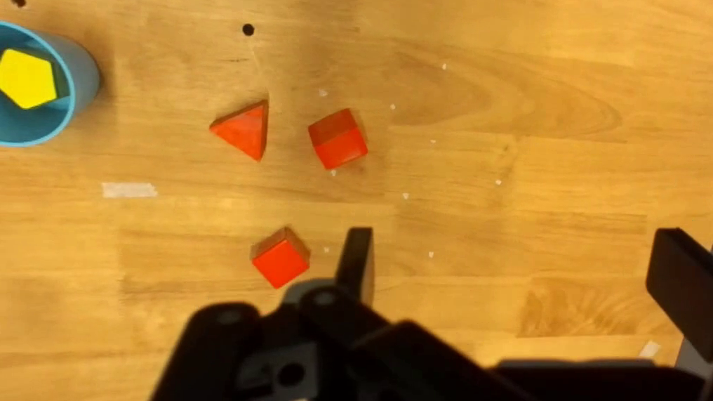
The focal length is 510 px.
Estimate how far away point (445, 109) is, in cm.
48.1
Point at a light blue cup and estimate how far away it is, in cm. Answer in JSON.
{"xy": [82, 76], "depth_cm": 37.0}
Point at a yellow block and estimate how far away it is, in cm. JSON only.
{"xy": [26, 79], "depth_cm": 36.3}
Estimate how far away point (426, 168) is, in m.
0.49
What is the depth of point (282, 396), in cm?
11.4
